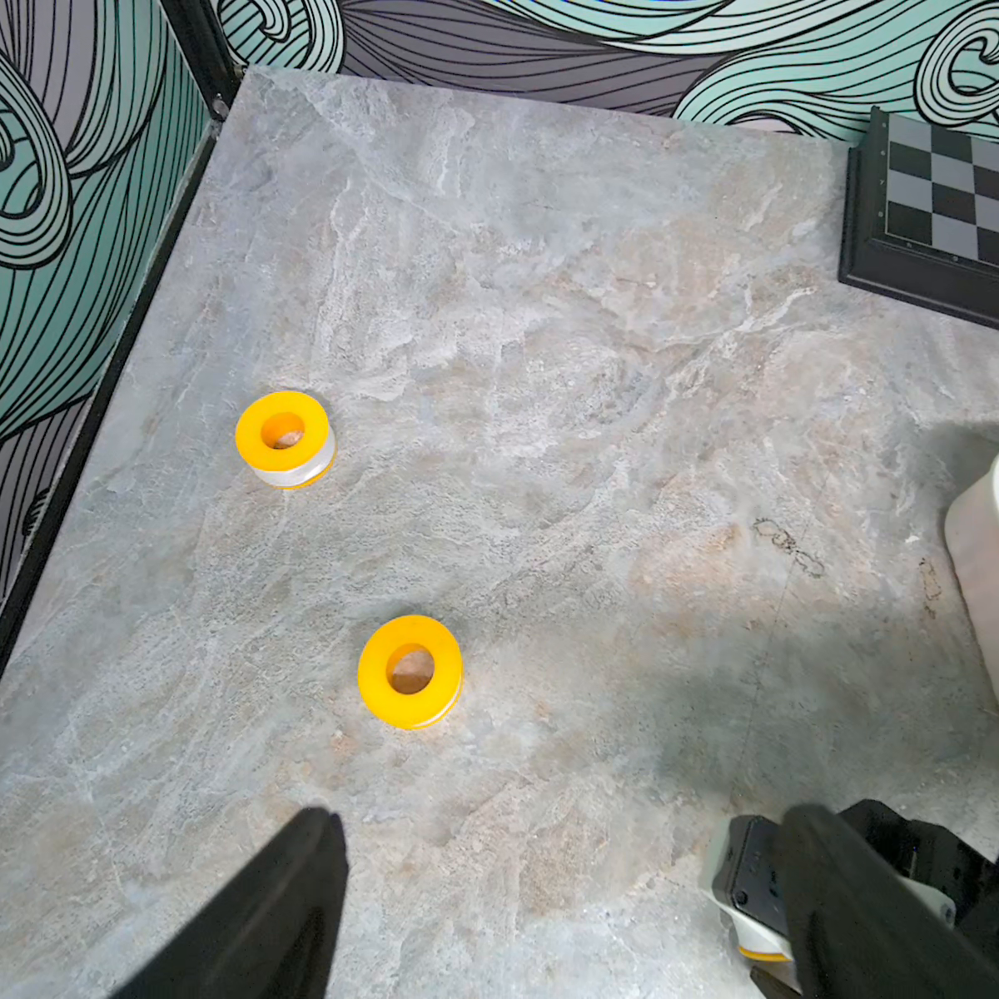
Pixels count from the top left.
If I wanted my jaws lined up with the yellow sealing tape spool near (415,633), how far would I slide sideways?
(A) left 8.9 cm
(B) right 8.9 cm
A
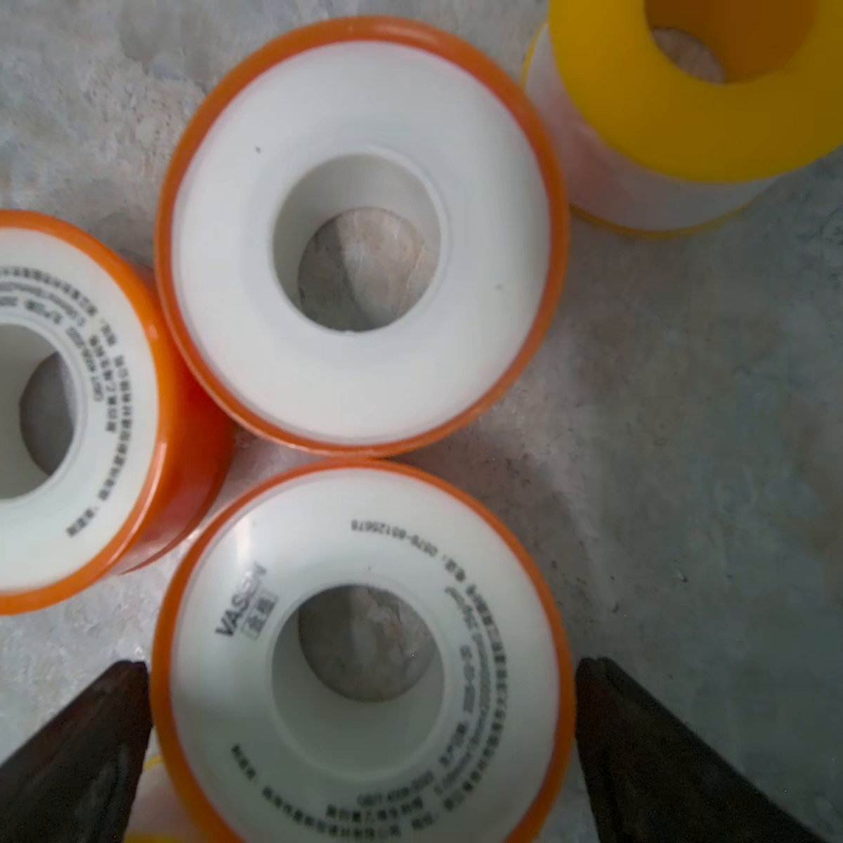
If I wanted my jaws lined up with the orange-rimmed white-faced spool near (3,291), how far would I slide sideways?
(A) left 6.7 cm
(B) right 6.7 cm
A
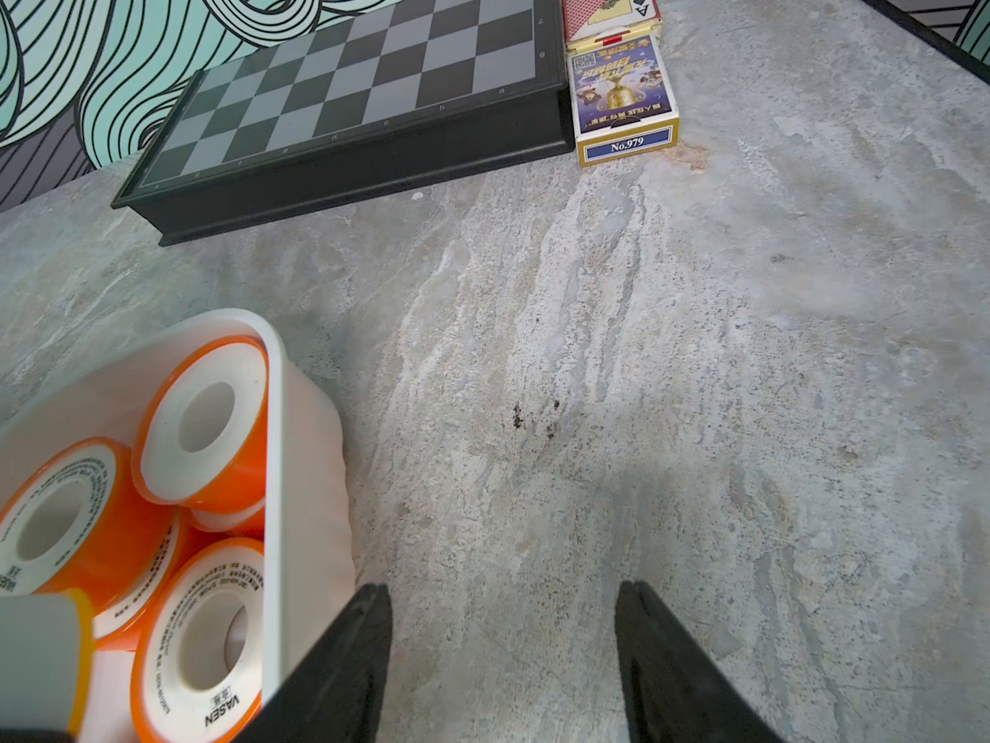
If I wanted my jaws lined up with the orange-rimmed white-faced spool near (198,465), how far would I slide sideways?
(A) left 12.0 cm
(B) right 12.0 cm
A
